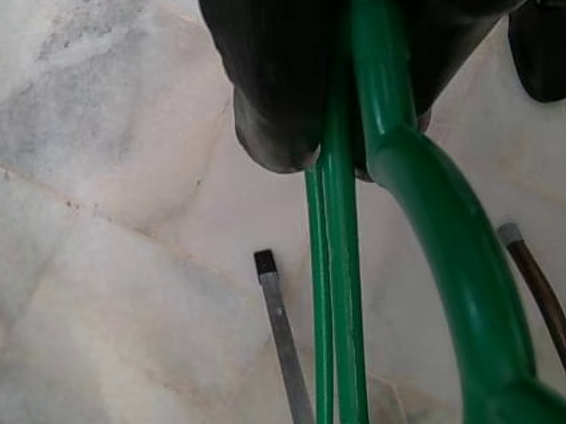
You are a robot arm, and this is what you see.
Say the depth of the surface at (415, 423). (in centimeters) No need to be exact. 64 centimeters
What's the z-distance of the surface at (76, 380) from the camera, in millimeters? 619 millimeters
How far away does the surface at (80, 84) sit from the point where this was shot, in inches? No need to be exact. 23 inches
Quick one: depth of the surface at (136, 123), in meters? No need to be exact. 0.60 meters
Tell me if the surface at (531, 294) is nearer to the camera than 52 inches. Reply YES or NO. YES
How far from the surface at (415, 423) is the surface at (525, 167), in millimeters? 335 millimeters
